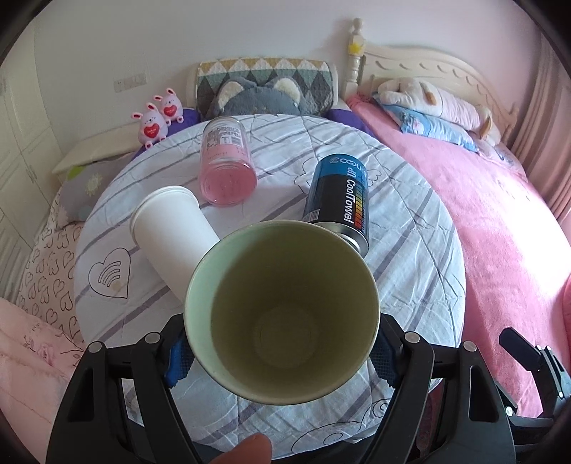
The spot at (132,187) lies at roughly 27 centimeters from the camera.
Measured point to point, the spot at (132,187) and the spot at (420,107) are 125 centimeters apart.
The spot at (255,129) and the spot at (209,65) sit about 83 centimeters from each other.
The distance separating the spot at (345,408) and the spot at (157,94) is roughly 152 centimeters.
Ranking the spot at (209,65) and the spot at (157,94) by depth, the farther comes out as the spot at (157,94).
Along the camera's viewing axis, the spot at (182,152) is 33 centimeters out.
